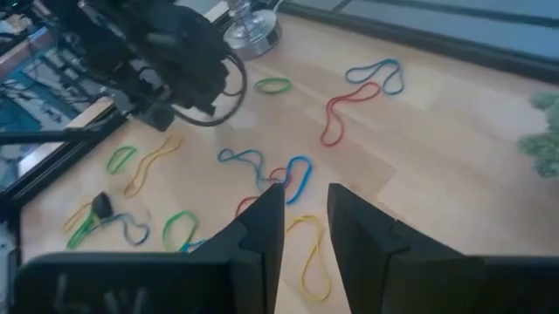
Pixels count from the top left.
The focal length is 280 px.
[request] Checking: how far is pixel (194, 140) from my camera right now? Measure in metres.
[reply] About 0.512 metres.
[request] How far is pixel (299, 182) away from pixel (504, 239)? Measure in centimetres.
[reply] Somewhere around 22.4 centimetres.
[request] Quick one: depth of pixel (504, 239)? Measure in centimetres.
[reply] Maybe 26.5 centimetres.
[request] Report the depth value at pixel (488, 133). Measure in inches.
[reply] I'd estimate 12.9 inches.
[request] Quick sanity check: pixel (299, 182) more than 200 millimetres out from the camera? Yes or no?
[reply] yes
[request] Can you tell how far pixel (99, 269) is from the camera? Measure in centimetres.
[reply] Estimated at 3.5 centimetres.
